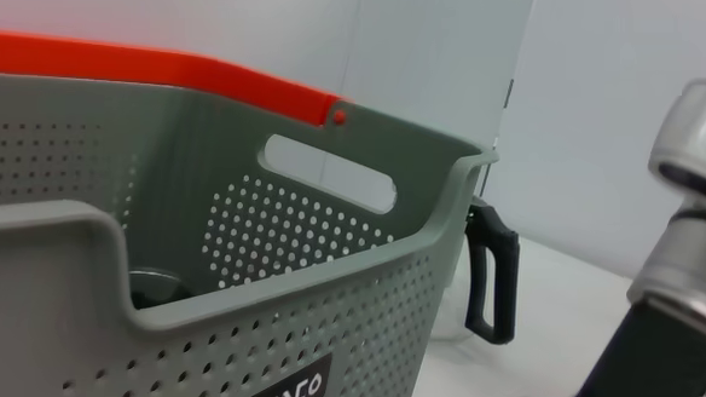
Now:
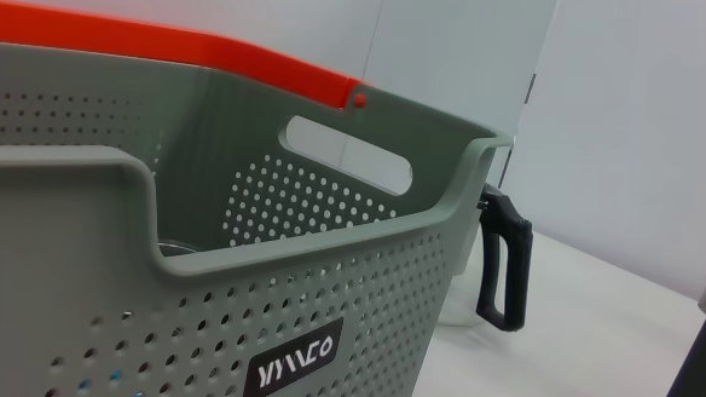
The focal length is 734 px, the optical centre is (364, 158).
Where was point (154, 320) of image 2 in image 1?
[130, 376]
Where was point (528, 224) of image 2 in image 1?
[515, 235]
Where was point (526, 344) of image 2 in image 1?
[514, 354]
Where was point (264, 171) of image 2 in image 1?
[243, 192]
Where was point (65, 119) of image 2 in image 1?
[33, 147]
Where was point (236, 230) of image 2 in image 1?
[216, 253]
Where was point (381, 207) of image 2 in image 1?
[365, 226]
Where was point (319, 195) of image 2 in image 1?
[301, 215]
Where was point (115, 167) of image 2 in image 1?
[81, 223]
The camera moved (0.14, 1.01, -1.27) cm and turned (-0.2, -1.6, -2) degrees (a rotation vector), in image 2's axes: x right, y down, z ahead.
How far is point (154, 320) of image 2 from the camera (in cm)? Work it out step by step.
Match in image 1: (130, 376)
Lens distortion: small
Without the rotation = (130, 376) rotated by (0.2, 1.6, 2) degrees = (145, 363)
Disparity in y = 363 - 320 = 43 px
Pixels from centre = 363 - 158 = 205 px
Depth = (focal length · move down - pixels from centre · move ahead) / disparity = (734 · 1.01 - 205 · (-1.27)) / 43 = (741.34 - (-260.35)) / 43 = 1001.69 / 43 = 23.3 cm
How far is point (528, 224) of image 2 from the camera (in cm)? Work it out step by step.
Match in image 1: (515, 235)
Lens distortion: small
Without the rotation = (515, 235) rotated by (0.2, 1.6, 2) degrees = (534, 238)
Disparity in y = 238 - 224 = 14 px
Pixels from centre = 238 - 158 = 80 px
Depth = (focal length · move down - pixels from centre · move ahead) / disparity = (734 · 1.01 - 80 · (-1.27)) / 14 = (741.34 - (-101.6)) / 14 = 842.94 / 14 = 60.2 cm
